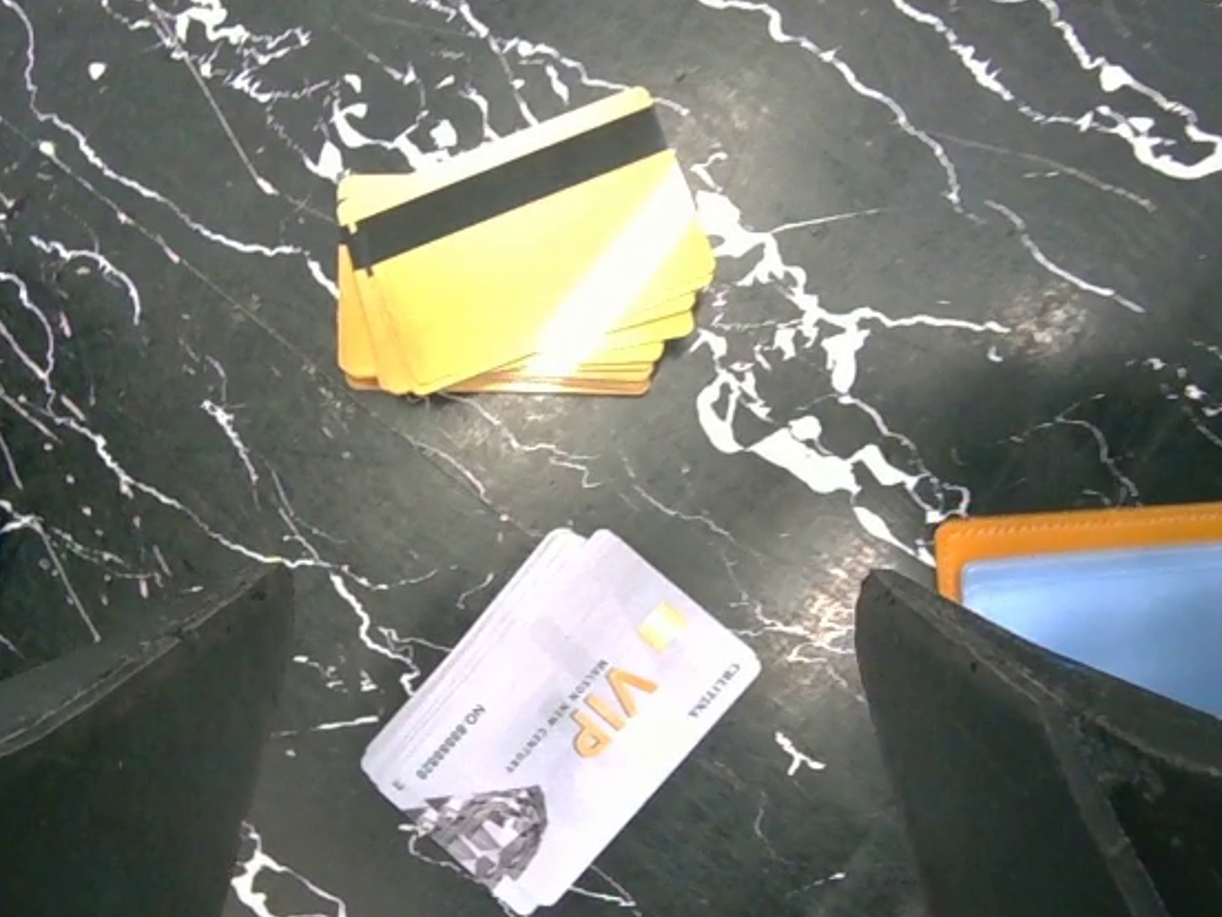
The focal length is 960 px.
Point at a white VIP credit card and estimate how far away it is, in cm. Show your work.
Pixel: (589, 678)
Edges: (444, 847), (670, 586)
Size in pixels = √((670 − 444)² + (847 − 586)²) = 345 px
Real size ≈ 9.1 cm
Distance from the camera = focal length × real size / size in pixels = 960 × 9.1 / 345 = 25.3 cm
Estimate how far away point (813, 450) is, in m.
0.273
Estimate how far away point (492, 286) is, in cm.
25.4
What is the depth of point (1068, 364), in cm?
27.2
